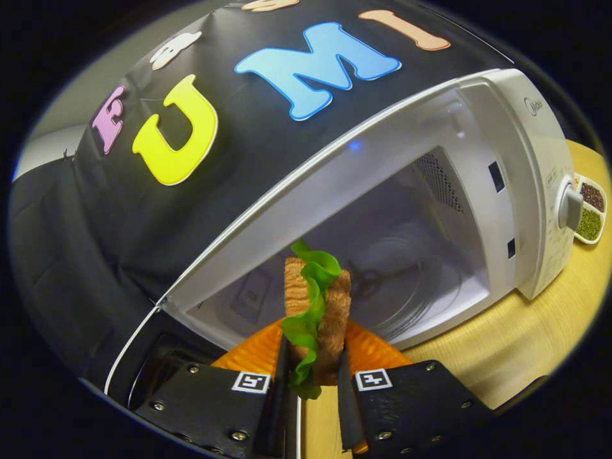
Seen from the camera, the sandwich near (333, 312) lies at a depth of 10.6 cm.
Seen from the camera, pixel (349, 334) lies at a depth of 10.9 cm.
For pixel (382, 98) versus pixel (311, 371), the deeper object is pixel (382, 98).
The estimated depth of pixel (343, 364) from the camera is 7.9 cm.
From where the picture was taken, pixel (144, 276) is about 55.8 cm away.
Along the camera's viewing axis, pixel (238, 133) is 42.6 cm out.
